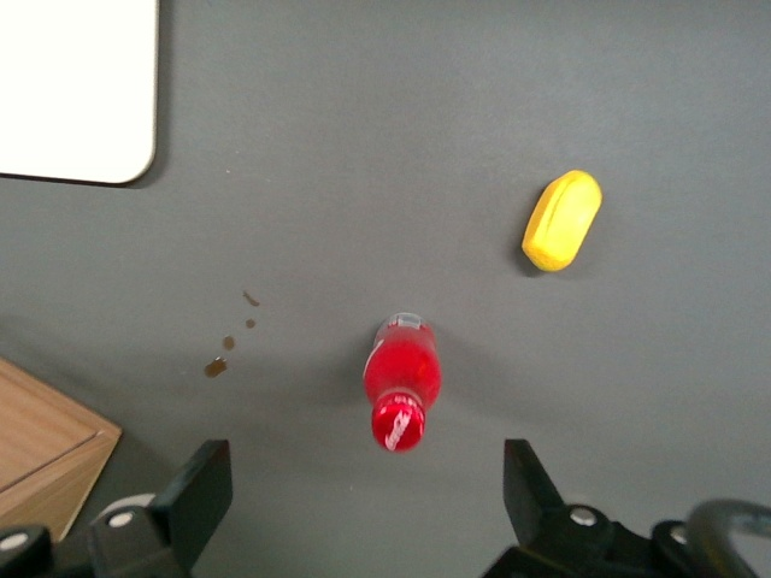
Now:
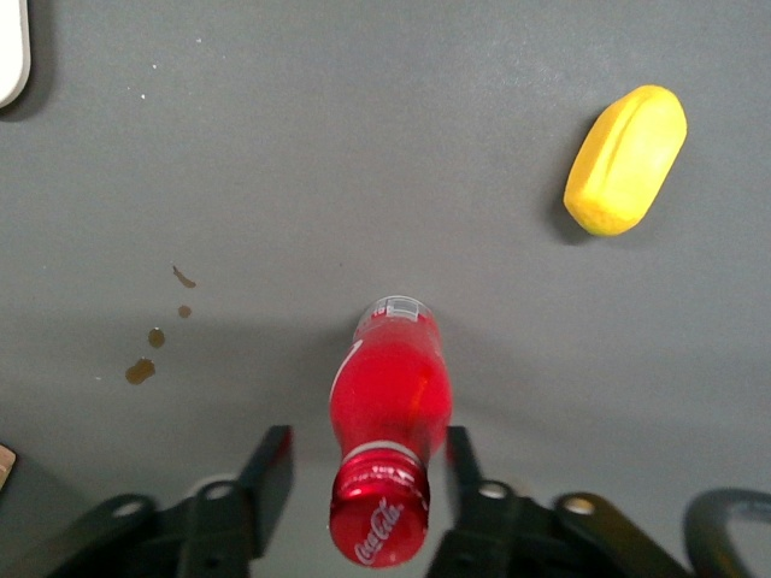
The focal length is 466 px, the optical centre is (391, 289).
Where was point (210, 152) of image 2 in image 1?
[273, 210]
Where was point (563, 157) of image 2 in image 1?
[522, 215]
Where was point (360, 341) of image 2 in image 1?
[382, 340]
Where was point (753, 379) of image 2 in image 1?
[665, 375]
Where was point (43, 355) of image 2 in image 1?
[145, 355]
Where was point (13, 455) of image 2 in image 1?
[120, 429]
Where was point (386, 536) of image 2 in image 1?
[401, 433]
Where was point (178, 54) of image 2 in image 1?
[254, 144]
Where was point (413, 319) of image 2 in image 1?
[416, 328]
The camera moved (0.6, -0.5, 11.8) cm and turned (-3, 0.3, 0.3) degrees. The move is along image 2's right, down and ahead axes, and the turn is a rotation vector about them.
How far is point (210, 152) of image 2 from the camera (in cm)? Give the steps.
In image 1: (273, 210)
Lens distortion: small
Without the rotation = (273, 210) rotated by (3, -0.3, -0.3) degrees = (269, 185)
Disparity in x = 269 - 210 = 59 px
Pixels from centre = 269 - 391 = -122 px
Depth = (focal length * move right - pixels from centre * move ahead) / disparity = (466 * 0.6 - (-122) * 11.8) / 59 = (279.6 - (-1439.6)) / 59 = 1719.2 / 59 = 29.1 cm
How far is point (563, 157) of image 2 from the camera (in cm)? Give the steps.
In image 1: (522, 215)
Lens distortion: small
Without the rotation = (522, 215) rotated by (3, -0.3, -0.3) degrees = (520, 189)
Disparity in x = 520 - 563 = -43 px
Pixels from centre = 520 - 391 = 129 px
Depth = (focal length * move right - pixels from centre * move ahead) / disparity = (466 * 0.6 - 129 * 11.8) / (-43) = (279.6 - 1522.2) / (-43) = -1242.6 / (-43) = 28.9 cm
